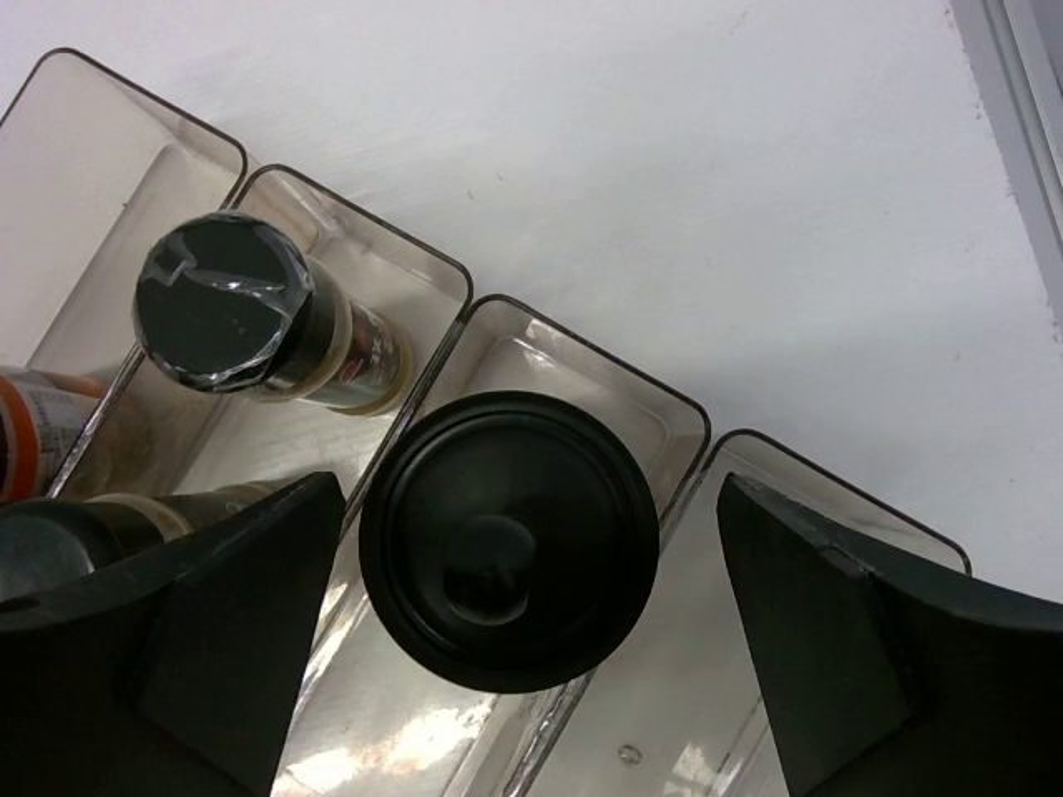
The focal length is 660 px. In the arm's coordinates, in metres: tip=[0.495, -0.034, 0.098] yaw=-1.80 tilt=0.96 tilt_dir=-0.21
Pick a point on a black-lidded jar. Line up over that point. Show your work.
Black-lidded jar: at (238, 314)
Spot straight below the gripper: (525, 487)
Offset right in the picture ≈ -0.061 m
Offset up in the picture ≈ 0.037 m
Picture right, in the arm's axes = (cos(yaw), sin(yaw)) = (cos(-1.80), sin(-1.80)) = (-0.227, -0.974)
Picture up, in the arm's axes = (-sin(yaw), cos(yaw)) = (0.974, -0.227)
Move = offset right × picture right + offset up × picture up = -0.061 × (-0.227, -0.974) + 0.037 × (0.974, -0.227) = (0.050, 0.051) m
New position = tip + move = (0.495, -0.034) + (0.050, 0.051) = (0.545, 0.017) m
Distance to move = √(0.050² + 0.051²) = 0.071 m
Lined up to begin with (within 0.02 m)? 0.071 ≥ 0.02, so no
